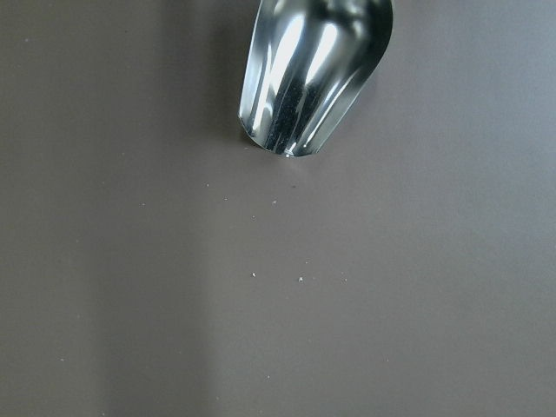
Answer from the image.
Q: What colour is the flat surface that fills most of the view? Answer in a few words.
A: Dull greyish brown
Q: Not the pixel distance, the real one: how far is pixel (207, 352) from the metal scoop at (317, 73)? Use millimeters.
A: Approximately 243 mm.
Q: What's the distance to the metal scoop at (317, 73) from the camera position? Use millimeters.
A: Approximately 308 mm.
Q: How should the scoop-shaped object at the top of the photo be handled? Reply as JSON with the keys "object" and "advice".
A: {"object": "scoop-shaped object", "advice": "Grip it steadily, watch for its thin edge, and avoid scraping it hard against the surface."}
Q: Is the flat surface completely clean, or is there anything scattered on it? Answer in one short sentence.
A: It is mostly bare, but a few tiny pale specks are scattered on it.
